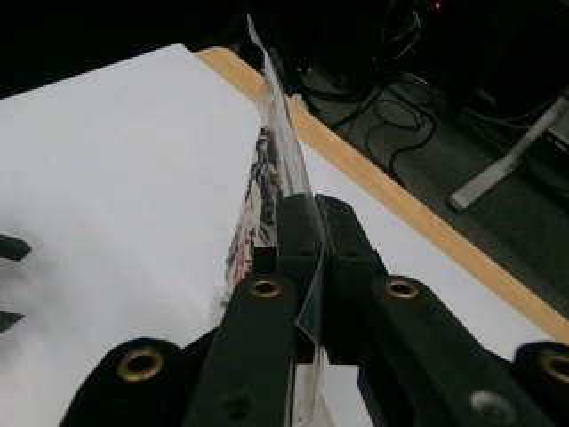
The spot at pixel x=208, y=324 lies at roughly 36 cm from the camera.
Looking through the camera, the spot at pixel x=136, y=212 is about 42 cm away.
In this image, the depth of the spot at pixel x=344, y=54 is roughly 164 cm.
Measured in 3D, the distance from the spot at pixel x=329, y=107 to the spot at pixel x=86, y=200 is 131 cm.
